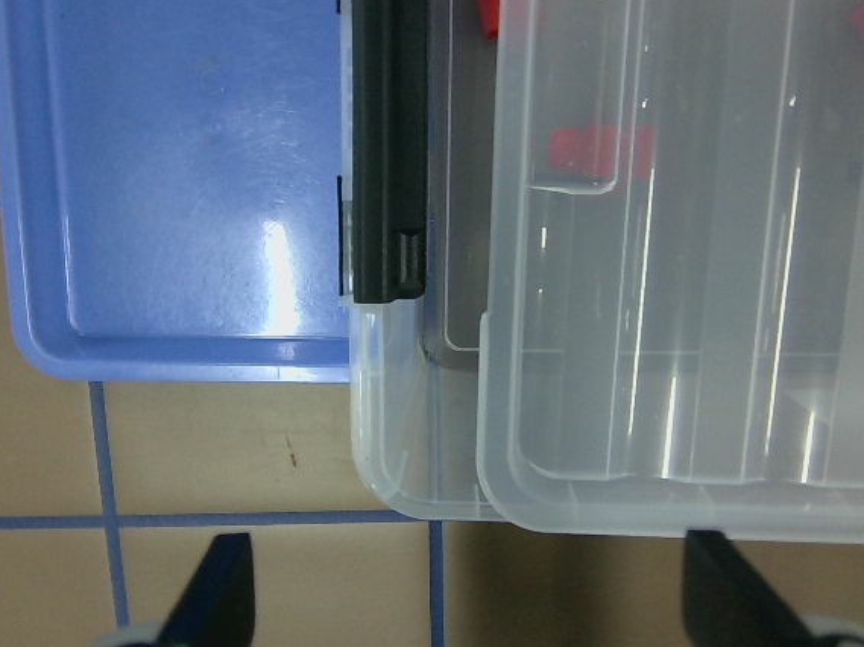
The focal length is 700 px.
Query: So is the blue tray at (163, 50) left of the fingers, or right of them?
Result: For the blue tray at (163, 50), it's left.
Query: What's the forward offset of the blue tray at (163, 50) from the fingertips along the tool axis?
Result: About 0.318 metres.
